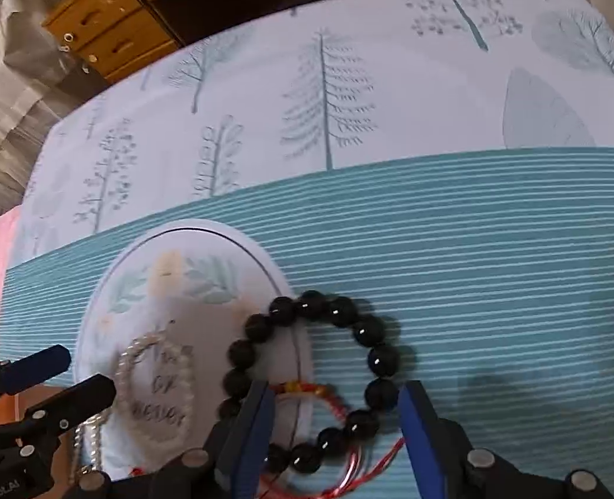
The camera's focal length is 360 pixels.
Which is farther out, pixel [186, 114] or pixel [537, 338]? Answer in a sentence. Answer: Comparing pixel [537, 338] and pixel [186, 114], the more distant object is pixel [186, 114].
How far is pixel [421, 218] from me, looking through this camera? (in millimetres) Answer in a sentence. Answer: The estimated depth of pixel [421, 218] from the camera is 176 millimetres.
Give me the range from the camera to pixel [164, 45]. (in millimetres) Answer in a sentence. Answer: Pixel [164, 45] has a depth from the camera of 913 millimetres.
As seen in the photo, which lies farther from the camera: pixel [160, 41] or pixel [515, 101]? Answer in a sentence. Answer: Measured from the camera, the farther of pixel [160, 41] and pixel [515, 101] is pixel [160, 41].
